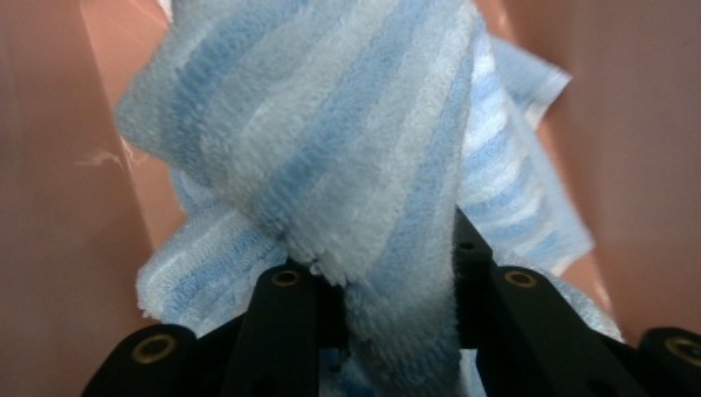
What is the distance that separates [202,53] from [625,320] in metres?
0.178

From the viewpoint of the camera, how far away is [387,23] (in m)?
0.083

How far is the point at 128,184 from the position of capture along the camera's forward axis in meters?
0.147

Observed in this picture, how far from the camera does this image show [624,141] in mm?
125

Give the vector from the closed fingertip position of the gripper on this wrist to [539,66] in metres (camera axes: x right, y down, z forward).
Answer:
(0.058, -0.054, 0.016)

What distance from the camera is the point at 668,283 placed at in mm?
126

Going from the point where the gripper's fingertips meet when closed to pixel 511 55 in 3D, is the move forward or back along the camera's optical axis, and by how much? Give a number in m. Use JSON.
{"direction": "forward", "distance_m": 0.022}

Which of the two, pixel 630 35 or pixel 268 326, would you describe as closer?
pixel 268 326

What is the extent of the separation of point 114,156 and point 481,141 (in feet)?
0.463

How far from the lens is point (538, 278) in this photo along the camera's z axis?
2.87 inches

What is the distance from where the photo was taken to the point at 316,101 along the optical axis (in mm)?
76

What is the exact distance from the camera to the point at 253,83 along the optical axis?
3.04 inches

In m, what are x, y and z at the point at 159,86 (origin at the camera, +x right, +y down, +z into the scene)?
(-0.041, -0.024, 0.077)

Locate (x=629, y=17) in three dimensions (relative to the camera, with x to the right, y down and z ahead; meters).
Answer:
(0.087, -0.056, 0.110)

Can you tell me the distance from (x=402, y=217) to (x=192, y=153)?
1.94 inches

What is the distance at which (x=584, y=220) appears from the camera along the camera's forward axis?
0.143 metres

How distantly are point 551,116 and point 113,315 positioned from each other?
0.170 meters

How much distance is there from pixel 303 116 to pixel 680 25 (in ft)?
0.356

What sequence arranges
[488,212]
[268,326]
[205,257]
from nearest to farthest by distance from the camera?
1. [268,326]
2. [205,257]
3. [488,212]

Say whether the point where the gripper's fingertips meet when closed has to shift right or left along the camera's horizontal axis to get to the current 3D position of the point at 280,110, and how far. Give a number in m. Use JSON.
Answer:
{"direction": "left", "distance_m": 0.025}

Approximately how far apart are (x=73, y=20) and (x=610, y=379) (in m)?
0.202

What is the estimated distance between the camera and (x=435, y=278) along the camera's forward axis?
2.94 inches

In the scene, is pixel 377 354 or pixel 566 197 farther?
pixel 566 197

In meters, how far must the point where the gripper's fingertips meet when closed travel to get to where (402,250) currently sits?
0.038

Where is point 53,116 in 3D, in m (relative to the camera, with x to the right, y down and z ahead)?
(-0.100, -0.028, 0.120)

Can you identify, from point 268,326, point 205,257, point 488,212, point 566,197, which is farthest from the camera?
point 566,197

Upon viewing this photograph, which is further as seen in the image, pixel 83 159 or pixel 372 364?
pixel 83 159
